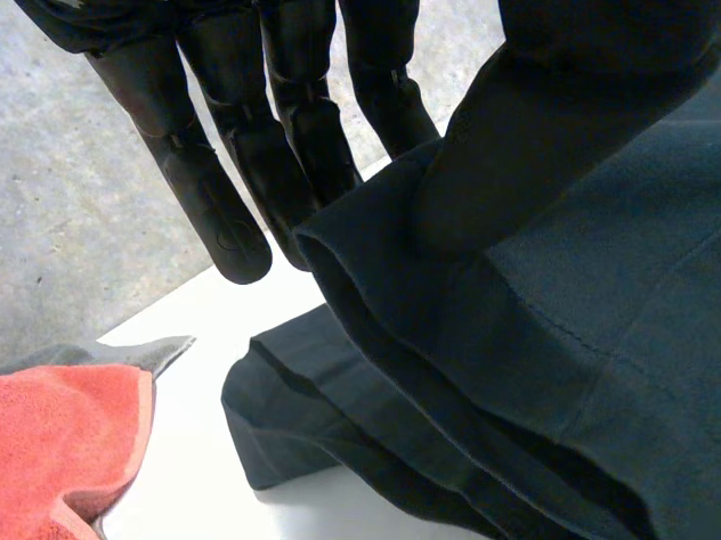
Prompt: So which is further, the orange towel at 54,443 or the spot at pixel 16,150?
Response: spot at pixel 16,150

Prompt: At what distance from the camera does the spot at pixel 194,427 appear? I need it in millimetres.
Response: 296

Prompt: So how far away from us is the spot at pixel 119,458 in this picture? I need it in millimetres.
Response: 293

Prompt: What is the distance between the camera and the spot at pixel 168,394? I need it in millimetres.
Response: 350

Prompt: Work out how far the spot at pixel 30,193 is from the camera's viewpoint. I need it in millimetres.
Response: 523

